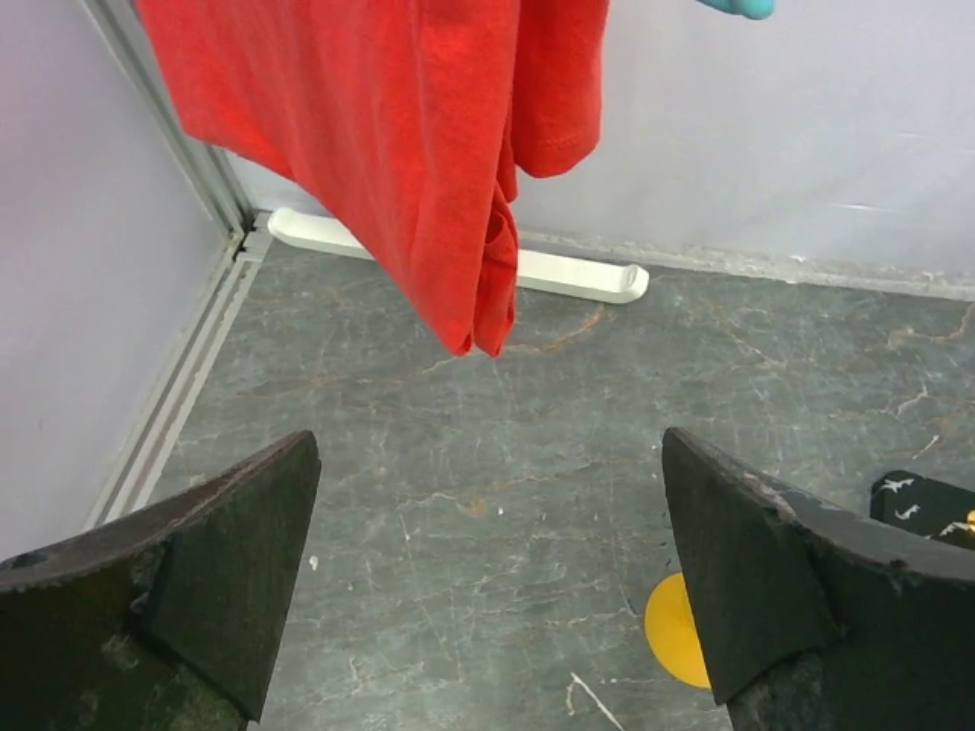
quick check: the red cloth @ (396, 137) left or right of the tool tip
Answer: Left.
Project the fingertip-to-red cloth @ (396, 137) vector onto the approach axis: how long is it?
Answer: Approx. 0.142 m.
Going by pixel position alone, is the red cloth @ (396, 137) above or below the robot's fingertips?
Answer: Above.
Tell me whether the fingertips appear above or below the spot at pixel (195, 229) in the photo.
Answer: Below.
